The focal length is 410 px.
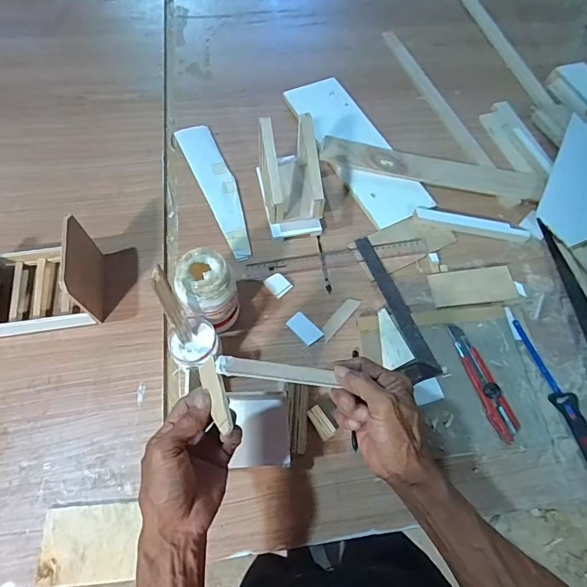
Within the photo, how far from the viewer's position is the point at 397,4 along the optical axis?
1050mm

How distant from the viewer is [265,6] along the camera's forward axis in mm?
962

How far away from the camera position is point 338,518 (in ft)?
1.700

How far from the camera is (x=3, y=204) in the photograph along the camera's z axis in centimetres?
70.0

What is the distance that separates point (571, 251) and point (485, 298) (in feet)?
0.635

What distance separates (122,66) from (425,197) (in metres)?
0.680

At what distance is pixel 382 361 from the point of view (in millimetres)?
595

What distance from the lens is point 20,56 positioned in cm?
86.3

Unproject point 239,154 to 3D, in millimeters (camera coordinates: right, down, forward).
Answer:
(-101, -259, 766)

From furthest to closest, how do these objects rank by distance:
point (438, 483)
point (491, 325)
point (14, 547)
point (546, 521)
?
point (546, 521), point (491, 325), point (14, 547), point (438, 483)

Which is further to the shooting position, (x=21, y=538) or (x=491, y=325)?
(x=491, y=325)

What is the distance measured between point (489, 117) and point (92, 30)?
2.870 feet

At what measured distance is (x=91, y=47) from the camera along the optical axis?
885 millimetres

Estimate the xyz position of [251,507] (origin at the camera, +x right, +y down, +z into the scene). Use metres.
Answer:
(-0.053, 0.271, 0.518)

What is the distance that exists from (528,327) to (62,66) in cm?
102.2

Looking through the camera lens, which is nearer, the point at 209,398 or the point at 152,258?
the point at 209,398

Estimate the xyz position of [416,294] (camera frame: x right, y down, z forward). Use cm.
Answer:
(19.9, 0.1, 66.3)

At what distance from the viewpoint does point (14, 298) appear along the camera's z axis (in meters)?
0.612

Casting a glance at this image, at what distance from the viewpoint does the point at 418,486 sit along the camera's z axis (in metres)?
0.363

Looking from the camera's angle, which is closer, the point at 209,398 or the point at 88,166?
the point at 209,398

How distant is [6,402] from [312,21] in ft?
3.255

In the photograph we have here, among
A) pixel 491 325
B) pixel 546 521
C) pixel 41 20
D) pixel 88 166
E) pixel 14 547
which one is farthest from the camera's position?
pixel 546 521

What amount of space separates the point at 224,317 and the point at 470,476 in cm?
39.8
